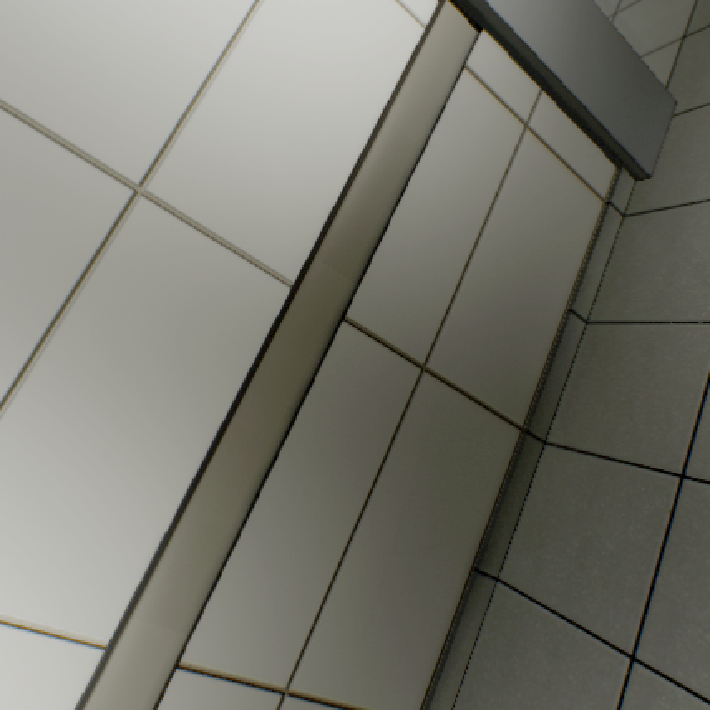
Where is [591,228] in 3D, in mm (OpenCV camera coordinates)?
(946, -518, 2123)

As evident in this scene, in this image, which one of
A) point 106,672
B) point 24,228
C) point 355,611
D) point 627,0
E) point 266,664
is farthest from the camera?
point 627,0

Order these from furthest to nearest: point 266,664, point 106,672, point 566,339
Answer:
point 566,339
point 266,664
point 106,672

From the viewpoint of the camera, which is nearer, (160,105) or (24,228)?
(24,228)

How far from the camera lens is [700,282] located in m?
1.80

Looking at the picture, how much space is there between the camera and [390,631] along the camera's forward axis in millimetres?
1734

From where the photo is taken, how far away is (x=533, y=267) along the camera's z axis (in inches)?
77.7

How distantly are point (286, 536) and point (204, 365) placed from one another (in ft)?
1.77

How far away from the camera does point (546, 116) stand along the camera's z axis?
1976mm

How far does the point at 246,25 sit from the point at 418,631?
190cm

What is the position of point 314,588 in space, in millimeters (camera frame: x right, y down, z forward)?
(-120, 661, 1593)

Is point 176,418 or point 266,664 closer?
point 176,418

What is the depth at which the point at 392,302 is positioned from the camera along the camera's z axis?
167cm

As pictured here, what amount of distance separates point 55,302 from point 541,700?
67.2 inches

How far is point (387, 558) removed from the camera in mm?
1714

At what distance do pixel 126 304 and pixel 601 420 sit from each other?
5.11 feet

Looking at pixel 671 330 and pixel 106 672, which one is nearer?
pixel 106 672

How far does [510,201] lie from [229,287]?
43.0 inches

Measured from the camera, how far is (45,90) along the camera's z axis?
46.0 inches

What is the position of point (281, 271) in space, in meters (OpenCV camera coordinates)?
(-0.21, -0.24, 1.48)

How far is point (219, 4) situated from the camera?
1.35m

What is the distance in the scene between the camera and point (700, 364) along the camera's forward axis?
168 centimetres

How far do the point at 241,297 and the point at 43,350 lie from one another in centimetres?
49
